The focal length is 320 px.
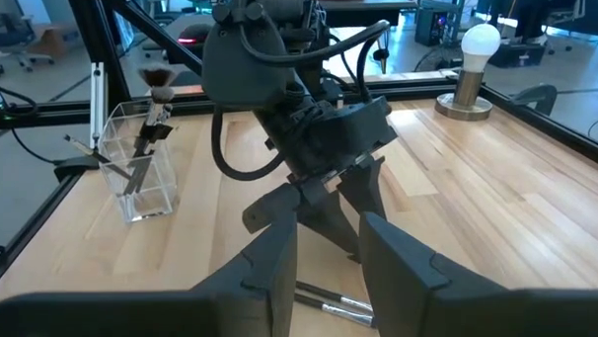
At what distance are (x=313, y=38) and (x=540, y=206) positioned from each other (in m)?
0.328

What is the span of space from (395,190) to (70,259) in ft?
1.204

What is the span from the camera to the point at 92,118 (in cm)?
52.4

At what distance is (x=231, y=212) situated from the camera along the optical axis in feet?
1.226

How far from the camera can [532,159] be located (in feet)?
1.504

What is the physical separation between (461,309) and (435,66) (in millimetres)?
3036

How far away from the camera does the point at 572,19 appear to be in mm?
3809

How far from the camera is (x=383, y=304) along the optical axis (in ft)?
0.275

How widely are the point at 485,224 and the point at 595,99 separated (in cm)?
349.3

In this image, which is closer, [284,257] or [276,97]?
[284,257]

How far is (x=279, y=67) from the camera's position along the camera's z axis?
8.87 inches

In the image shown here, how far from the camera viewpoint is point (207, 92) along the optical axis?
0.745ft

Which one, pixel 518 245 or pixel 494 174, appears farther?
pixel 494 174

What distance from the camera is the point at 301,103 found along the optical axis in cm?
29.1

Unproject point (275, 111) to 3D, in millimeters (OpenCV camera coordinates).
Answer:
(-21, -51, 284)

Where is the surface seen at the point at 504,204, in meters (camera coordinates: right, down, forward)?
(0.245, 0.042, 0.377)

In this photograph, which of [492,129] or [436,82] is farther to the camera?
[436,82]

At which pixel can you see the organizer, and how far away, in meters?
(137,174), 0.359 meters
